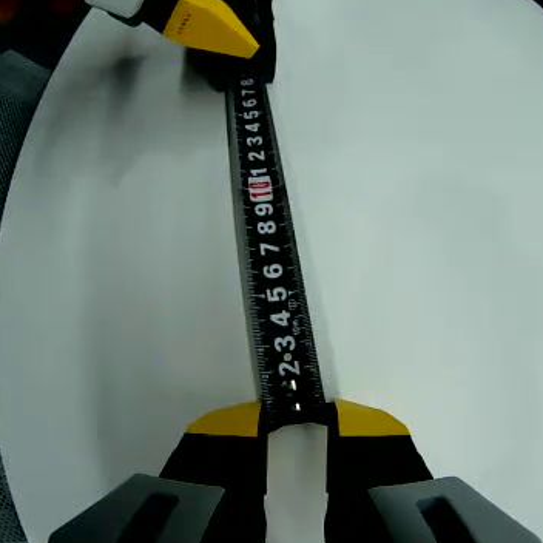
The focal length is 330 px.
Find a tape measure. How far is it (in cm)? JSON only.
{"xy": [279, 324], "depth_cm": 11.7}
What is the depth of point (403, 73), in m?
0.187
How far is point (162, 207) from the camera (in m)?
0.160
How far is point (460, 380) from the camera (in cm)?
12.4
